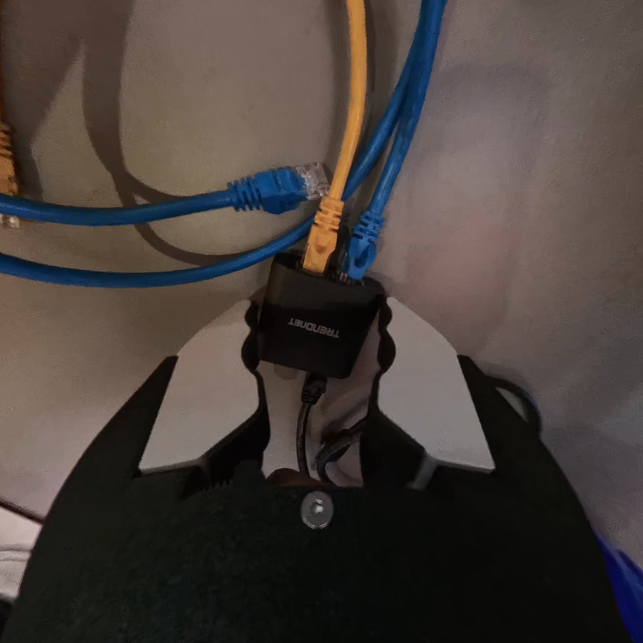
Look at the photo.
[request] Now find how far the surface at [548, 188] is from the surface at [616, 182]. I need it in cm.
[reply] 2.9
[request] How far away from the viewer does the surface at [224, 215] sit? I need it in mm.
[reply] 126
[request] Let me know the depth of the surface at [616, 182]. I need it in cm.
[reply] 11.9
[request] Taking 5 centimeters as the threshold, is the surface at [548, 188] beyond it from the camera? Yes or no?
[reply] Yes
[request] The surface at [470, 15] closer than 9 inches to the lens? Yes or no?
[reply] Yes
